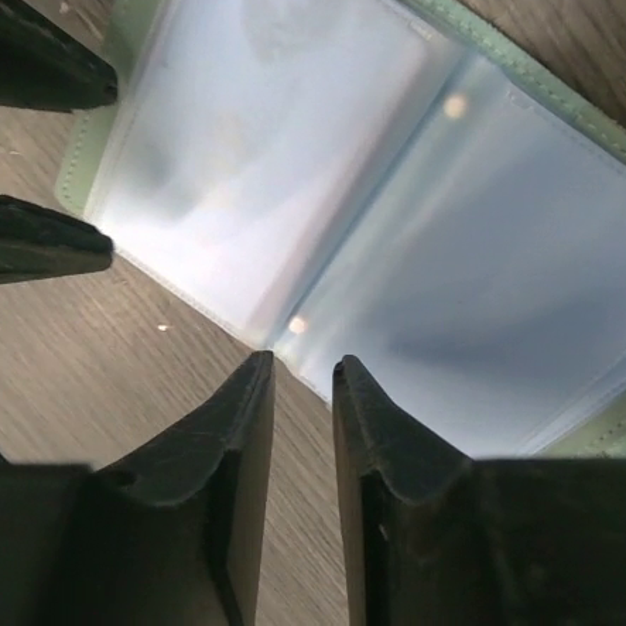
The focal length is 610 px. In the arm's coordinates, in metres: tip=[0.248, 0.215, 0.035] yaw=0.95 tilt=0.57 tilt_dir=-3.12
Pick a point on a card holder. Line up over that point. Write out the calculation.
Card holder: at (355, 177)
Where the gripper would land: (327, 331)
Error right in the picture ≈ 0.008 m
Error up in the picture ≈ 0.044 m
Picture right, in the arm's axes = (cos(yaw), sin(yaw)) = (cos(0.95), sin(0.95)) = (0.582, 0.813)
Picture up, in the arm's axes = (-sin(yaw), cos(yaw)) = (-0.813, 0.582)
Move = error right · picture right + error up · picture up = 0.008 · (0.582, 0.813) + 0.044 · (-0.813, 0.582) = (-0.031, 0.032) m
Goal = tip + move = (0.248, 0.215) + (-0.031, 0.032) = (0.217, 0.247) m
Length of the move = √((-0.031)² + 0.032²) = 0.045 m
Lined up before moving (within 0.02 m)? 0.045 ≥ 0.02, so no
